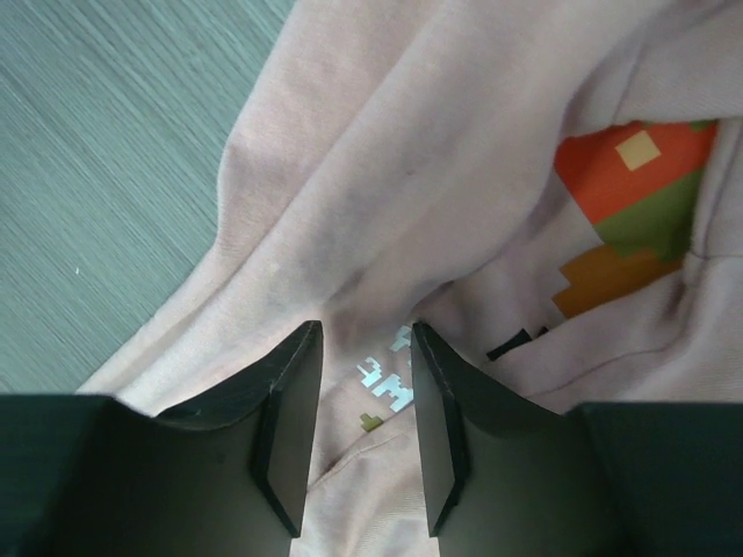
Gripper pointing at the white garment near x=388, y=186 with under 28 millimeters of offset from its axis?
No.

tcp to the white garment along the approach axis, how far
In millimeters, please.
Roughly 8 millimeters.

